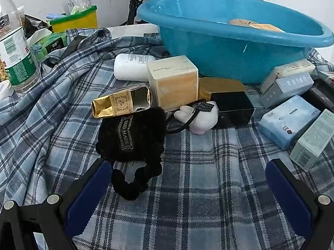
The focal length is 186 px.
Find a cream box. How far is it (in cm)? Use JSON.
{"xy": [173, 82], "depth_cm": 19.8}
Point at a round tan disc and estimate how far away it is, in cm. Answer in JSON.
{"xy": [242, 21], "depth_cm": 38.3}
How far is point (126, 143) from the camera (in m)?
0.151
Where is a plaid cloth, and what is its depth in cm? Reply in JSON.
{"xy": [189, 204], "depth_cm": 13.8}
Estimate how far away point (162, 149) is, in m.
0.154
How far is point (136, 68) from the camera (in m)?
0.245
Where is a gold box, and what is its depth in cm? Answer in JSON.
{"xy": [121, 103], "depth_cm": 15.9}
